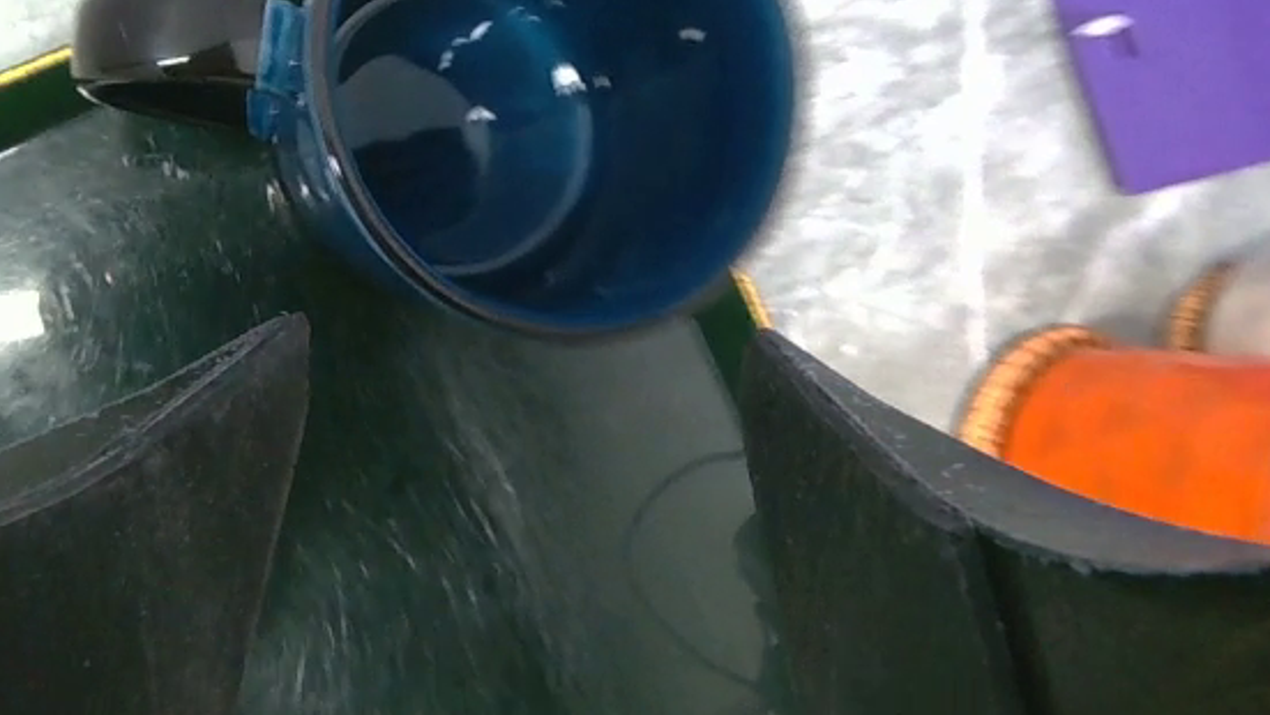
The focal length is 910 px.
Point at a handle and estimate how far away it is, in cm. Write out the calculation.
Location: (160, 47)
Edge pixels: (75, 35), (269, 65)
Span in the image = √((269 − 75)² + (65 − 35)²) = 196 px
Physical span ≈ 2.9 cm
Distance = focal length × physical span ÷ span in the image = 910 × 2.9 ÷ 196 = 13.5 cm
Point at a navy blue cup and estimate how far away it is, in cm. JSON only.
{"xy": [519, 102], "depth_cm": 23.1}
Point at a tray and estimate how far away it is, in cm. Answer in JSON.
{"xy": [512, 593], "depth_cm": 23.5}
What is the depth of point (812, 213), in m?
0.28
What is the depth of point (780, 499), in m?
0.12
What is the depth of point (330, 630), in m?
0.22
